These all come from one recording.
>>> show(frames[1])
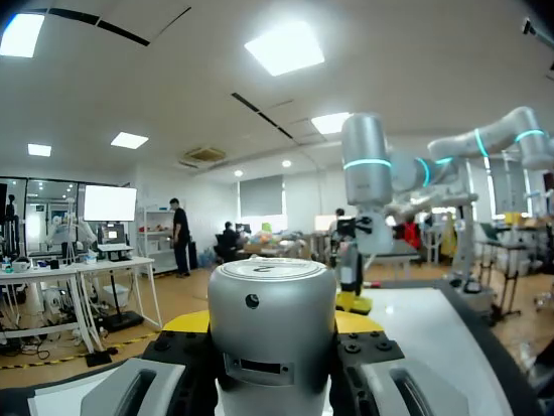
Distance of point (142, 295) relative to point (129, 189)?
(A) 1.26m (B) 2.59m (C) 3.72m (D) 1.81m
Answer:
D
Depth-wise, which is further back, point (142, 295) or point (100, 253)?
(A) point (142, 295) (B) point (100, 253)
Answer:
A
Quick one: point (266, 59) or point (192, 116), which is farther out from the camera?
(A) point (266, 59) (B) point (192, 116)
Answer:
B
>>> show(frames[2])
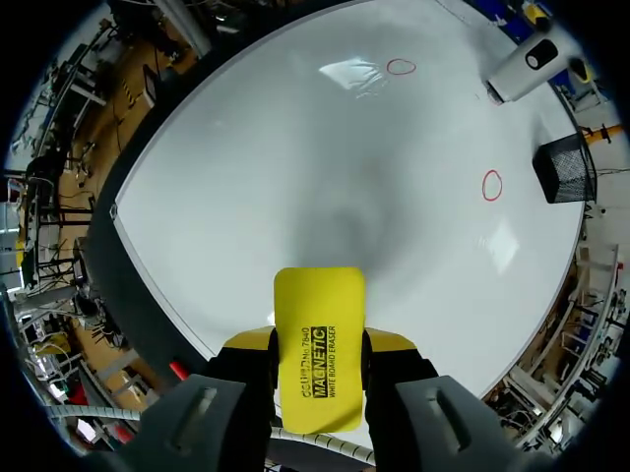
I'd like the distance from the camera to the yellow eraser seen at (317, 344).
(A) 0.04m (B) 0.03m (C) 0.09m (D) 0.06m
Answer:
C
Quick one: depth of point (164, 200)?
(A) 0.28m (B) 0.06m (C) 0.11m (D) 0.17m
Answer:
D
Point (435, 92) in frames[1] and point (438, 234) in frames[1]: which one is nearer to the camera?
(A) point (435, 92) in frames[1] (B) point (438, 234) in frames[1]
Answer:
A
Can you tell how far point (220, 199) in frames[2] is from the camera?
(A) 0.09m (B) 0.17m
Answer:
B
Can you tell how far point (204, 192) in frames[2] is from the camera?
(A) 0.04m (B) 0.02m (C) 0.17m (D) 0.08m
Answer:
C
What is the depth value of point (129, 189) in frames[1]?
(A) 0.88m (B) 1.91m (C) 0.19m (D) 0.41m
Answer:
B
